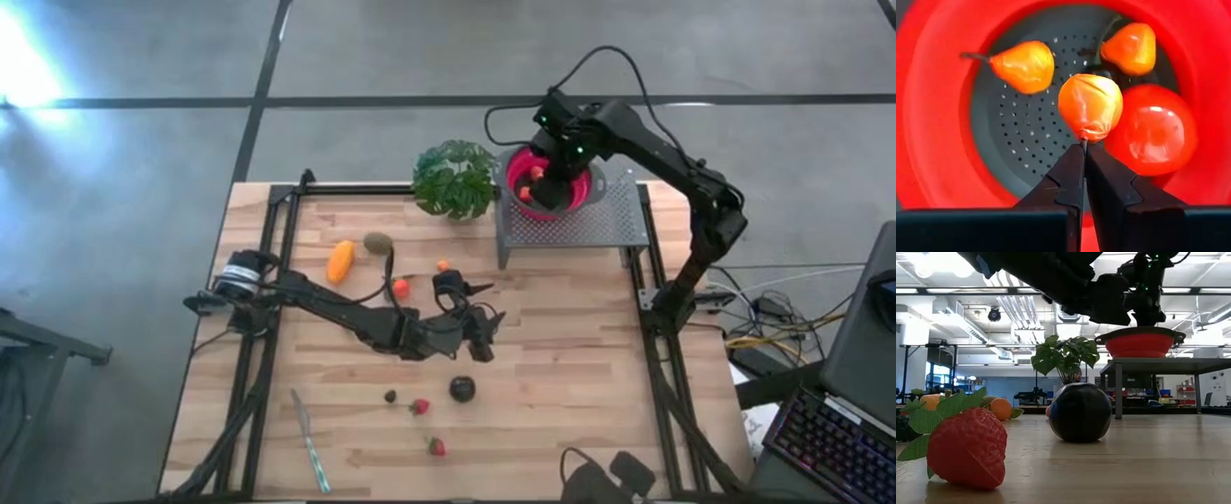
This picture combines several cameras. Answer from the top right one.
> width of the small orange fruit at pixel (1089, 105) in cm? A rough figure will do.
Approximately 3 centimeters.
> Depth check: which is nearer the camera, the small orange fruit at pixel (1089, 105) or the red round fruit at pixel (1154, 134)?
The small orange fruit.
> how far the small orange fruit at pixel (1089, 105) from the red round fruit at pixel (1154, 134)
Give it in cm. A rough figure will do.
Approximately 5 centimeters.
